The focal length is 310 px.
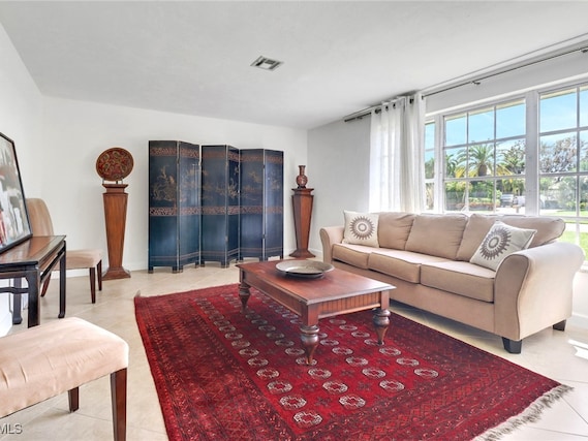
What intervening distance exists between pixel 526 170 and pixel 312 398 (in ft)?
9.67

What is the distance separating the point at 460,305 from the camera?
238cm

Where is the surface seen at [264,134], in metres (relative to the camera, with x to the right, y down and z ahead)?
(-0.53, -1.49, 5.40)

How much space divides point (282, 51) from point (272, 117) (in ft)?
7.28

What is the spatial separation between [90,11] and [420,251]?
342cm

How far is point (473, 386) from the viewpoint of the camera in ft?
5.61

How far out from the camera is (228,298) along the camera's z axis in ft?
10.2

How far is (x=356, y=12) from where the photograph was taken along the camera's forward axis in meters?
2.16

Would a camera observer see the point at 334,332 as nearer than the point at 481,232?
Yes

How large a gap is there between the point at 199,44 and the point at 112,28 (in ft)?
2.11

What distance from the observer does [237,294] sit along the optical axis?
327cm

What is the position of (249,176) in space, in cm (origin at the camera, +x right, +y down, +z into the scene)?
(-72, -71, 494)

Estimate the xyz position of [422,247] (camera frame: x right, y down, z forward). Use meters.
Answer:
(1.31, 0.27, 3.25)

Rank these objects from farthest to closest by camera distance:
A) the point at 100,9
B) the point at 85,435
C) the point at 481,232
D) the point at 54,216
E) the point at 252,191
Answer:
1. the point at 252,191
2. the point at 54,216
3. the point at 481,232
4. the point at 100,9
5. the point at 85,435

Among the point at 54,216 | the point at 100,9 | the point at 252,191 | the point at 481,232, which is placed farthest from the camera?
the point at 252,191

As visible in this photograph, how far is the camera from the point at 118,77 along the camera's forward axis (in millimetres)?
3211

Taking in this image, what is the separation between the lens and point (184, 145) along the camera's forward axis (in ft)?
14.0

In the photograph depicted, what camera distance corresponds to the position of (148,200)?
14.3 feet

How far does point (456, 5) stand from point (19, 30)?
3.18 meters

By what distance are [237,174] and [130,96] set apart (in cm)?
176

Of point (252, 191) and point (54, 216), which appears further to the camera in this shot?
point (252, 191)

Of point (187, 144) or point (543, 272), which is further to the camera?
point (187, 144)

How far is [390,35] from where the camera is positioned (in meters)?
2.47
